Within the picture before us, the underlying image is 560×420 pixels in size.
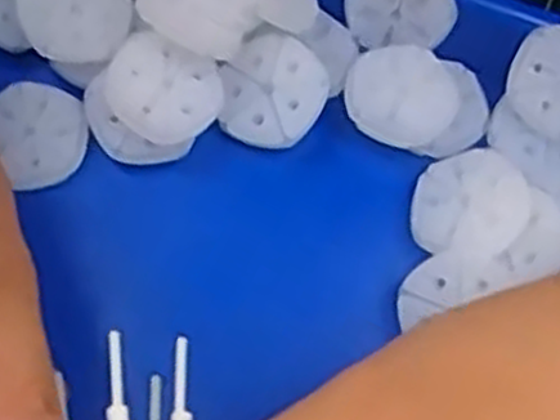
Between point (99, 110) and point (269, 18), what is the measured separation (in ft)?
0.21

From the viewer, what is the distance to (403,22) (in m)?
0.34

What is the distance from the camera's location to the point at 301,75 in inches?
12.84

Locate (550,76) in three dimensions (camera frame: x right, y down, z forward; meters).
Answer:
(0.091, -0.045, 0.331)

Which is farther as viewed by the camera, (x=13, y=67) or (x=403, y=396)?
(x=13, y=67)

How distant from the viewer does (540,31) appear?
0.33m

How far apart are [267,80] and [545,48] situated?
0.09 metres

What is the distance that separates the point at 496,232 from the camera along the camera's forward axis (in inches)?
12.20

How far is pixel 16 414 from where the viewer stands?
22.2cm

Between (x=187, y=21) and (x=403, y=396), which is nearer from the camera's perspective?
(x=403, y=396)

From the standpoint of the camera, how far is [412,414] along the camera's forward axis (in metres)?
0.21

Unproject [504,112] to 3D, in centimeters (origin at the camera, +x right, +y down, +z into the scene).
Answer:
(7.8, -3.4, 34.0)

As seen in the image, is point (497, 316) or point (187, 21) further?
point (187, 21)

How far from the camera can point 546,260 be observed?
0.30 metres

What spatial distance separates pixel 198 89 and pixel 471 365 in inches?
5.73

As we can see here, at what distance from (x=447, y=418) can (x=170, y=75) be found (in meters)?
0.16

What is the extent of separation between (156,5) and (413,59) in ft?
0.29

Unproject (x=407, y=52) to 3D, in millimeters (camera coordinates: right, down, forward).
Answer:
(44, -55, 338)

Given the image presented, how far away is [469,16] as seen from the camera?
0.34 metres

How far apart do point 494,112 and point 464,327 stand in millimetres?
131

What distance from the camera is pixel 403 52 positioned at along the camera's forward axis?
0.34 metres
